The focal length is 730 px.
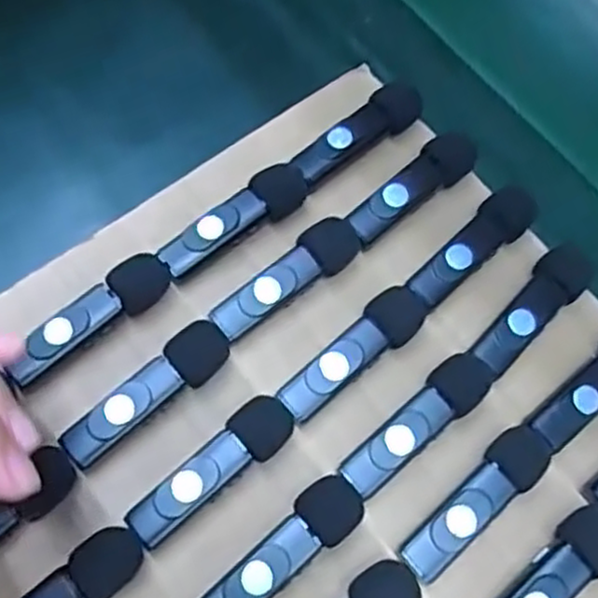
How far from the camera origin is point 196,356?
26.2cm

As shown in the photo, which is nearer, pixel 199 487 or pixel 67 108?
pixel 199 487

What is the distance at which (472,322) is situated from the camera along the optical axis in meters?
0.289

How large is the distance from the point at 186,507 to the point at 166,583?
29mm

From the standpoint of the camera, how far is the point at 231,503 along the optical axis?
0.842 feet

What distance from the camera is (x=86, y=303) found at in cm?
26.3

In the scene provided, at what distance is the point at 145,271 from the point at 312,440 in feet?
0.287

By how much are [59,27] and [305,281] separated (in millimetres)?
192

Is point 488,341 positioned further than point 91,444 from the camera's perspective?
Yes

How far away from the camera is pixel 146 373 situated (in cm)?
25.6

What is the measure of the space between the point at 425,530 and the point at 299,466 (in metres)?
0.048

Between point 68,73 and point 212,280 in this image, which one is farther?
point 68,73

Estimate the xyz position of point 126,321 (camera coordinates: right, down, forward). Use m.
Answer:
(-0.064, 0.008, 0.272)

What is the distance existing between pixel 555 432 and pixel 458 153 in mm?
114

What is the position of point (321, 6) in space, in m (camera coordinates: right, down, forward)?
(0.011, -0.143, 0.356)

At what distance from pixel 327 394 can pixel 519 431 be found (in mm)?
69

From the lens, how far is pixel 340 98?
319 mm

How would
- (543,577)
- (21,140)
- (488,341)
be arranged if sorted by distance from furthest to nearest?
(21,140), (488,341), (543,577)

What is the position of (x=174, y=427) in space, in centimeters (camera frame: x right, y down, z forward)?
(-4.5, 4.7, 26.6)

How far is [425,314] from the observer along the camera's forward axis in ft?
0.915

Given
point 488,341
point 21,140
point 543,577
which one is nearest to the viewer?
point 543,577

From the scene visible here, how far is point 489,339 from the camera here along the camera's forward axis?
27.4 centimetres

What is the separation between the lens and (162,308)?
0.277m
